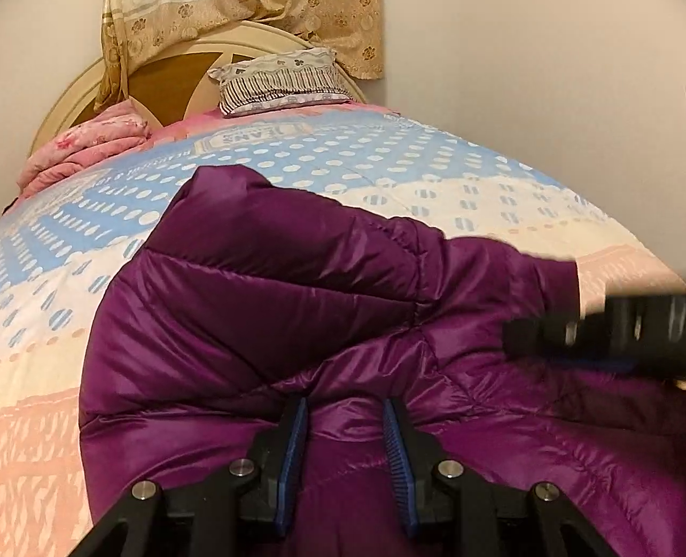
Camera-wise, the point at (x=127, y=358) or the striped pillow located at (x=281, y=84), which is closer?
point at (x=127, y=358)
Measured from the camera, is the point at (x=346, y=350) farther than the point at (x=204, y=144)?
Nope.
Say which is more distant from the camera: the point at (x=381, y=115) or the point at (x=427, y=508).
point at (x=381, y=115)
Can you tell me which is farther away, the point at (x=516, y=370) or the point at (x=394, y=94)?
point at (x=394, y=94)
What distance separates the striped pillow located at (x=281, y=84) from the point at (x=381, y=115) (cm)? Just the number.
55.2
Can you measure the point at (x=346, y=350) to the point at (x=204, y=144) (cm)? Just the number.
83.2
How far is it from the point at (x=127, y=358) over to the point at (x=516, y=370) (cm)? Just the number.
16.1
